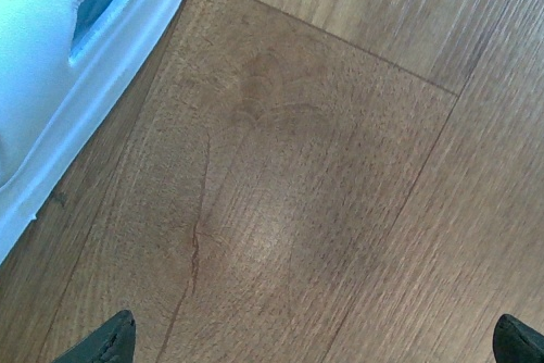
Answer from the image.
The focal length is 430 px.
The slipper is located 10 cm from the end effector's fingertips.
